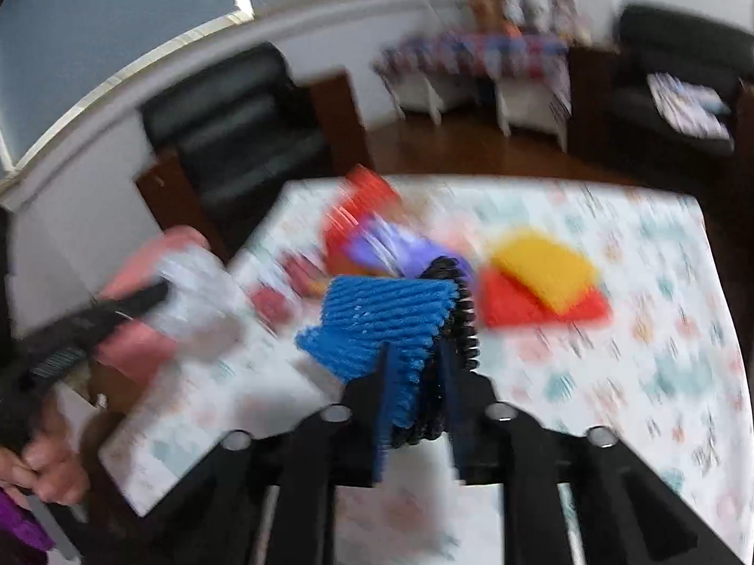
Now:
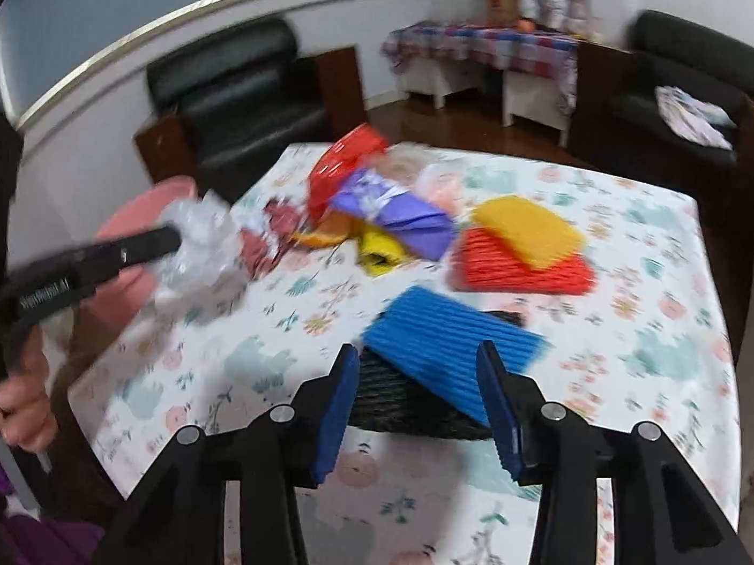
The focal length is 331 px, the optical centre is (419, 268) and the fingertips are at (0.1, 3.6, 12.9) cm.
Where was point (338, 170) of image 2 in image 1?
[347, 218]
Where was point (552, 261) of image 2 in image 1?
[568, 294]
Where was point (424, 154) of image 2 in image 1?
[430, 193]
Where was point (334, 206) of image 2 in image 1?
[347, 255]
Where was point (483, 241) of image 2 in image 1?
[499, 279]
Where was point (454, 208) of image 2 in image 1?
[467, 246]
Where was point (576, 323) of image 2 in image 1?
[596, 355]
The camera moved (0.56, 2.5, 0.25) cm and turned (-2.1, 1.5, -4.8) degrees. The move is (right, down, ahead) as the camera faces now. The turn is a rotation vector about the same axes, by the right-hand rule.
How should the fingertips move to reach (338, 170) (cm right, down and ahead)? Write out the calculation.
In image 1: (347, 218)
Lens distortion: too large to triangulate
Estimated depth ≈ 24.6 cm
Right of the camera ≈ -6.4 cm
Down from the camera ≈ -7.8 cm
Offset = (right, down, depth) − fingertips = (-6.4, -7.8, 24.6) − (0.1, 3.6, 12.9) = (-6.5, -11.4, 11.7) cm
If I closed now, would that point be between the fingertips? no
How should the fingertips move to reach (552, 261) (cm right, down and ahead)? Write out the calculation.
In image 1: (568, 294)
Lens distortion: too large to triangulate
Estimated depth ≈ 20.4 cm
Right of the camera ≈ 8.7 cm
Down from the camera ≈ -0.5 cm
Offset = (right, down, depth) − fingertips = (8.7, -0.5, 20.4) − (0.1, 3.6, 12.9) = (8.6, -4.1, 7.5) cm
If I closed now, would that point be between the fingertips? no
